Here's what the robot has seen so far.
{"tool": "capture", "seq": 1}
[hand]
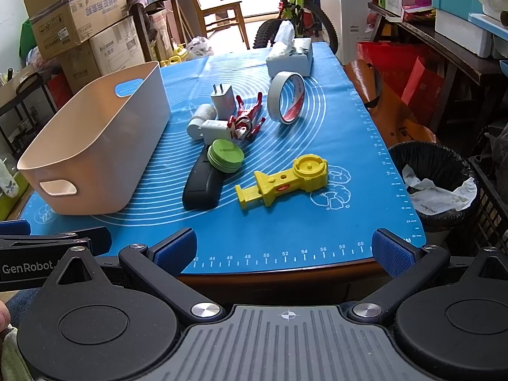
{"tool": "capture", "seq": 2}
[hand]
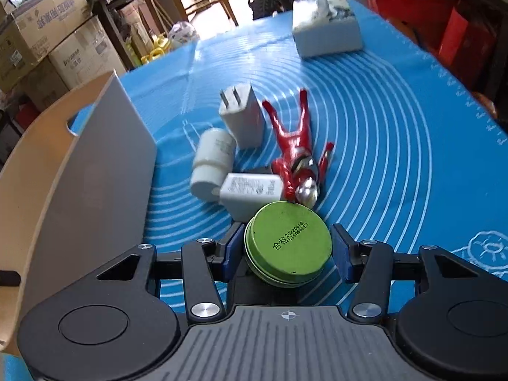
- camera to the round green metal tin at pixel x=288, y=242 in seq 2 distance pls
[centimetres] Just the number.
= 12.3
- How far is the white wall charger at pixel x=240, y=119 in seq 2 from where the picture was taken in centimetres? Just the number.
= 24.9
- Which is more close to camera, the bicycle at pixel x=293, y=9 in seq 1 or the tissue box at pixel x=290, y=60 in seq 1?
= tissue box
